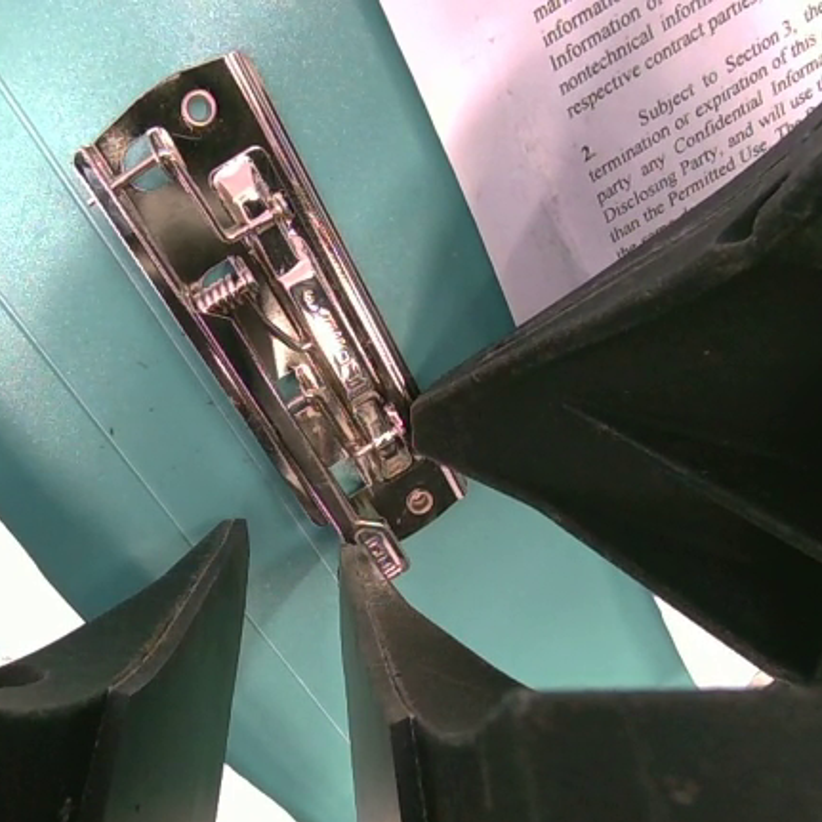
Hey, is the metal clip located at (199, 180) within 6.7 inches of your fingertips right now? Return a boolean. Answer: true
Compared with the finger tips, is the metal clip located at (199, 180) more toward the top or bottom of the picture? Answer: top
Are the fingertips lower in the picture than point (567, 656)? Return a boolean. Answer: false
